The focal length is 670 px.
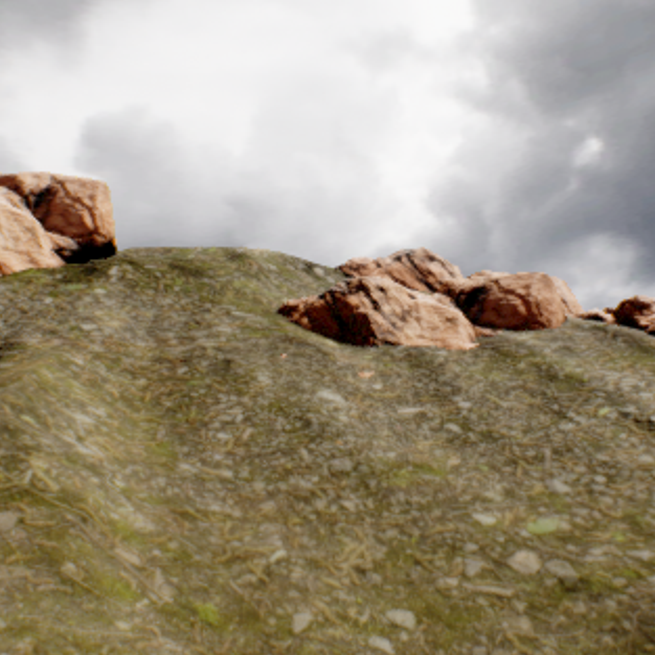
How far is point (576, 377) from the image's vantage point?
44.3 metres

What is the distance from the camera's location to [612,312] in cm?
6797

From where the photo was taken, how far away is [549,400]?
4099cm

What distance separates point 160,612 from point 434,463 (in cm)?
1594

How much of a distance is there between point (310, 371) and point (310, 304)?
14.1 metres

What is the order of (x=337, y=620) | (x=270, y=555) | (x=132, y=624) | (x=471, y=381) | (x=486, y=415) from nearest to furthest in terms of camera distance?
(x=132, y=624)
(x=337, y=620)
(x=270, y=555)
(x=486, y=415)
(x=471, y=381)

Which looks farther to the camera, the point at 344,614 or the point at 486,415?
the point at 486,415

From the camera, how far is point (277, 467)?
3474cm

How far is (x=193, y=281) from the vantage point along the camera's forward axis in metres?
67.3

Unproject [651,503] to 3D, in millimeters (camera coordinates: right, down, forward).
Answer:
(14504, 7725, 29706)

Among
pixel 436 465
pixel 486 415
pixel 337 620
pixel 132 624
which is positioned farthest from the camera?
pixel 486 415

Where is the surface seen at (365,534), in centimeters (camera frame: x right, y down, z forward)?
(177, 857, 2961)

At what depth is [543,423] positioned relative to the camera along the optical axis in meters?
38.5

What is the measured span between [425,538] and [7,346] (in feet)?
110

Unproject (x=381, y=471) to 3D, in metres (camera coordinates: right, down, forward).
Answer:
(2.88, 6.97, 34.16)

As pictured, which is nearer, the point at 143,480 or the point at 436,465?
the point at 143,480

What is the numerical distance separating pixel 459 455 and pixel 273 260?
47.8m

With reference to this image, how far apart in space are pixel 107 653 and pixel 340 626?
739 centimetres

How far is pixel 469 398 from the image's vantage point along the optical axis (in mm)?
43218

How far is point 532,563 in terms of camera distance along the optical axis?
26.9 meters

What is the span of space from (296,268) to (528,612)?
192 feet

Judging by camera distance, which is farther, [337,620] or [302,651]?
[337,620]

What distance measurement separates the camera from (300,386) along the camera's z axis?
44.0 m
